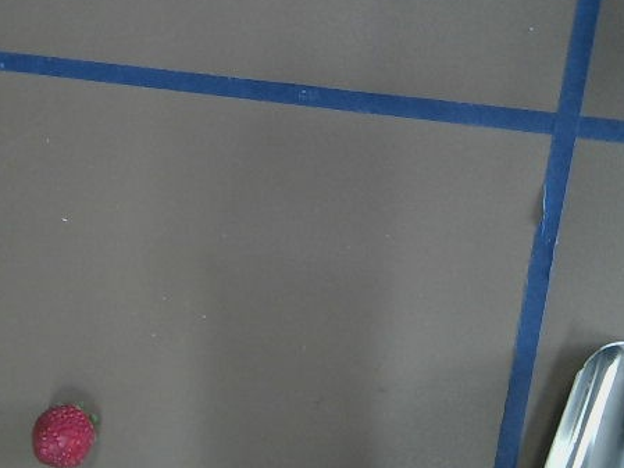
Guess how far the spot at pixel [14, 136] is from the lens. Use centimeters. 33.9
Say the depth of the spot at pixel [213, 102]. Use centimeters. 32.4
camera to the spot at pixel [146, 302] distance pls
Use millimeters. 333
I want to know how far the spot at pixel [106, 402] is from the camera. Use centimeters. 33.8
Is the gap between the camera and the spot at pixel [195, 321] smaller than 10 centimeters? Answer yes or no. no
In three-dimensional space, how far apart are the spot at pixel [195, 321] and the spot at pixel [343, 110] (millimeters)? 131
